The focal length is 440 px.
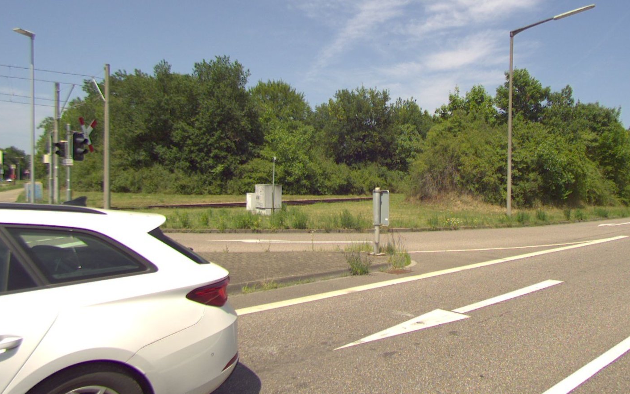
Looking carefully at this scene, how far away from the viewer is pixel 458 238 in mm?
13961

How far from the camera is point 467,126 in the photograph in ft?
93.2

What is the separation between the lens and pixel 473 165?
1053 inches

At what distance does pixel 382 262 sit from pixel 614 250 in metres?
6.61

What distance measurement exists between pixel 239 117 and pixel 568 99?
92.7 ft

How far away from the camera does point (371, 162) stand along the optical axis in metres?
55.8

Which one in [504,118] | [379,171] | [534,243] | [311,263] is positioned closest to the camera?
[311,263]

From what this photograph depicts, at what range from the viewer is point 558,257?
9572 mm

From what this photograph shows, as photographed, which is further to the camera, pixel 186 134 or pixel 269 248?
pixel 186 134

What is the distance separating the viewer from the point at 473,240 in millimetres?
13130

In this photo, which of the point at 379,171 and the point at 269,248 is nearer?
the point at 269,248

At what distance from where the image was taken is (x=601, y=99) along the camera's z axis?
39359 mm

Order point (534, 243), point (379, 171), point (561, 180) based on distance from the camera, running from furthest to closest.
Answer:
point (379, 171)
point (561, 180)
point (534, 243)

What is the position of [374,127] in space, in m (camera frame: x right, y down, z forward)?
(7.56, -8.42, 55.56)

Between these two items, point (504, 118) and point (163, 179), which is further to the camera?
point (163, 179)

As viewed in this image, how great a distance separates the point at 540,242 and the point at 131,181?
36241 millimetres

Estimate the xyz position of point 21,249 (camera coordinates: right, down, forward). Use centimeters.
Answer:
(-150, 26, 238)

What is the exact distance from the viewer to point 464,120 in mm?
30402

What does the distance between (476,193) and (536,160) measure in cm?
455

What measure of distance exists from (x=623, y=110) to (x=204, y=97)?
39.1m

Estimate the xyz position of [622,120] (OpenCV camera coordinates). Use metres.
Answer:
(28.69, -6.89, 39.35)

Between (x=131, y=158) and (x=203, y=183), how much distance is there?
22.2 feet

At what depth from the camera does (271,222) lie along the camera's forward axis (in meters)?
16.0
